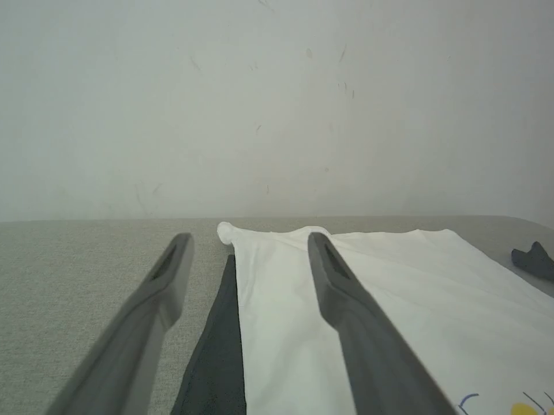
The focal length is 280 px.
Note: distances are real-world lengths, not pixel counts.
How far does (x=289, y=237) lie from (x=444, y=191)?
524 mm

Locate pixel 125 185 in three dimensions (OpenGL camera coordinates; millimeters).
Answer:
(-297, 42, -537)

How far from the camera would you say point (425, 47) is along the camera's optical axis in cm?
53.7

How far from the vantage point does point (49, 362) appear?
194 mm

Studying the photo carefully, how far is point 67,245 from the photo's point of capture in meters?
0.34

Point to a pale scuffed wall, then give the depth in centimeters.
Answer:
(262,115), 53.2 centimeters

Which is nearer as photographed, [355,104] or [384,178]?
[355,104]

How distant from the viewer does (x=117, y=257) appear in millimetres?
316

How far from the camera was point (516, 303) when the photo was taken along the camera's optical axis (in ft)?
0.99

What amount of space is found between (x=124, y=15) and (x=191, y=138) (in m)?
0.22

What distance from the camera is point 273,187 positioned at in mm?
606

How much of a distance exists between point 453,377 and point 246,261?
18.2cm

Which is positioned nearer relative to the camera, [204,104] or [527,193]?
[204,104]

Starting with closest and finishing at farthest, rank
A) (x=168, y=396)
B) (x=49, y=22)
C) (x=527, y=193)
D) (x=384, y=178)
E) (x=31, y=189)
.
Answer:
(x=168, y=396) < (x=49, y=22) < (x=31, y=189) < (x=384, y=178) < (x=527, y=193)

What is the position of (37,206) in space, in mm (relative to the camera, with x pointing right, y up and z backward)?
(-465, 2, -516)

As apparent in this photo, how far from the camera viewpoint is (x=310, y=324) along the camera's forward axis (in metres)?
0.23

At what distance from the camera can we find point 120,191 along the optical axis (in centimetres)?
54.0

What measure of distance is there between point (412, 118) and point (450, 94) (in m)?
0.09
